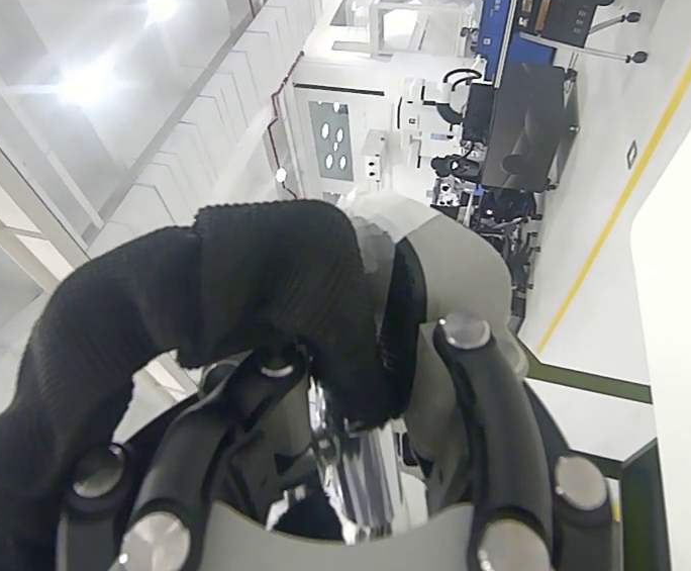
1. Compute the depth of the spot at pixel (475, 145) in camera coordinates.
3.66 m, roughly.
2. What is the depth value of the spot at pixel (653, 326)?
That's 0.58 m.
3. Is the spot at pixel (591, 185) or is the spot at pixel (305, 284) the farther one from the camera?
The spot at pixel (591, 185) is farther.
4. From this vantage point, how far off is the spot at pixel (149, 200)?
About 3.84 m from the camera.
5. In this picture, how far from the camera is the spot at pixel (200, 196)?
About 4.30 m.
6. Any idea how far the spot at pixel (305, 284) is from the spot at pixel (149, 200)?
roughly 4.13 m
7. How far away from the viewer does the spot at pixel (219, 119) sit?
Roughly 4.23 m.
8. So how far is the spot at pixel (219, 119) from the spot at pixel (475, 145)?
Roughly 2.27 m.
